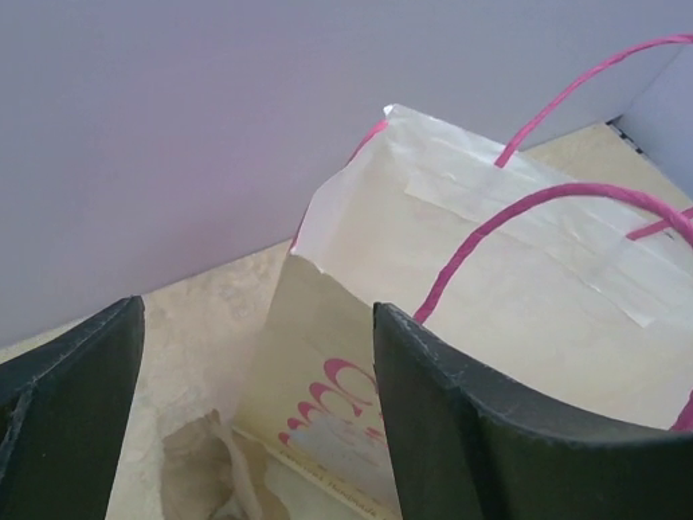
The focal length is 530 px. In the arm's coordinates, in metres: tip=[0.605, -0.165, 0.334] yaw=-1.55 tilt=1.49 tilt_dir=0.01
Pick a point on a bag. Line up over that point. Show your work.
Bag: at (582, 312)
Spot straight below the gripper: (225, 502)
Offset right in the picture: about 0.198 m
Offset up in the picture: about 0.073 m
Picture right, in the arm's axes = (cos(yaw), sin(yaw)) = (cos(-1.55), sin(-1.55)) = (0.021, -1.000)
Picture up, in the arm's axes = (-sin(yaw), cos(yaw)) = (1.000, 0.021)
Move = offset right * picture right + offset up * picture up = 0.198 * (0.021, -1.000) + 0.073 * (1.000, 0.021) = (0.077, -0.196) m
New position = tip + move = (0.605, -0.165) + (0.077, -0.196) = (0.682, -0.361) m
Length of the move = sqrt(0.077^2 + (-0.196)^2) = 0.211 m
Lined up already (within 0.02 m)? 0.211 >= 0.02, so no
